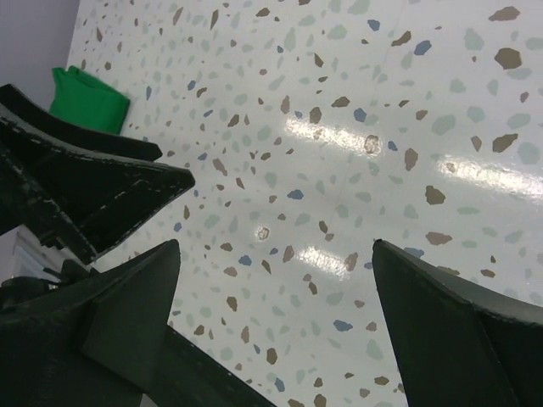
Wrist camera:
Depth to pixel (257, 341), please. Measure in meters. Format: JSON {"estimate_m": 0.391}
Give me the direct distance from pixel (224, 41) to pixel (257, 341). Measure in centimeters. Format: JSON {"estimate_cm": 37.7}
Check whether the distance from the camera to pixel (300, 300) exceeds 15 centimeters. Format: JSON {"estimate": true}
